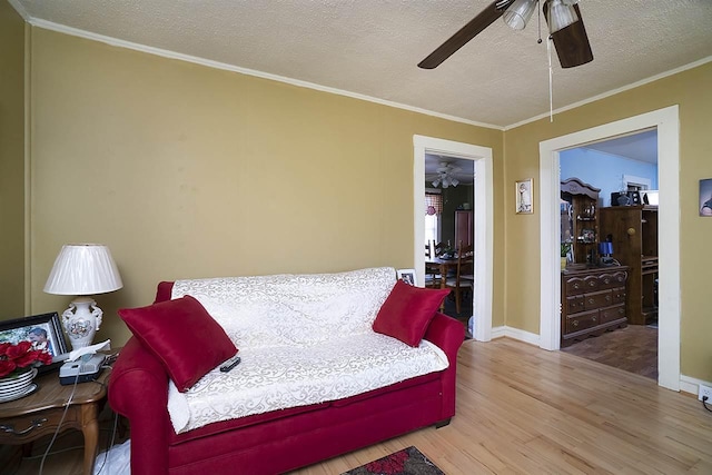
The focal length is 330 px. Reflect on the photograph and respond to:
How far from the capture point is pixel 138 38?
2.16 metres

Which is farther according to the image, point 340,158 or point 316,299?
point 340,158

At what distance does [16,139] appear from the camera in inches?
74.7

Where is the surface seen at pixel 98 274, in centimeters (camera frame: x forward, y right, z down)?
(177, -140, 20)

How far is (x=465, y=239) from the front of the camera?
7.60 metres

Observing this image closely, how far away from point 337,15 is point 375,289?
185 centimetres

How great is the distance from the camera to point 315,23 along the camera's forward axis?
1.99m

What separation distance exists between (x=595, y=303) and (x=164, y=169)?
4687 mm

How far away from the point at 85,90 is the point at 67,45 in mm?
289

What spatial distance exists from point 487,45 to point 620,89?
160 cm

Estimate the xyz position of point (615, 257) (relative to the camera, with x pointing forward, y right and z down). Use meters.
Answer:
(4.52, 3.61, 0.28)

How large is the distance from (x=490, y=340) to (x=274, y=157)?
308 centimetres

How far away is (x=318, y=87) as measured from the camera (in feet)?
9.31

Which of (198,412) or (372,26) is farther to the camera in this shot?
(372,26)

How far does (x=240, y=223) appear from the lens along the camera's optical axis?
2553 mm

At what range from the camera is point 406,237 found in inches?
129

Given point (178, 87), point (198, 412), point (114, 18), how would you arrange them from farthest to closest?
point (178, 87) → point (114, 18) → point (198, 412)

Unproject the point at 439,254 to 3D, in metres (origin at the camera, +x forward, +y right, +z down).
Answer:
(6.17, 1.59, 0.32)

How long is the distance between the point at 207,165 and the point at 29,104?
3.39 ft

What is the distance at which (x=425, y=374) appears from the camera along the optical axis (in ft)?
6.59

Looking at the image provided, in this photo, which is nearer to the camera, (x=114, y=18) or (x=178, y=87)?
(x=114, y=18)

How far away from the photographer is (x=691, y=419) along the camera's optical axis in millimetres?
2139

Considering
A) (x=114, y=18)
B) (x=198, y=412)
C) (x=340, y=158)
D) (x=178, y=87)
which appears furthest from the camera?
(x=340, y=158)
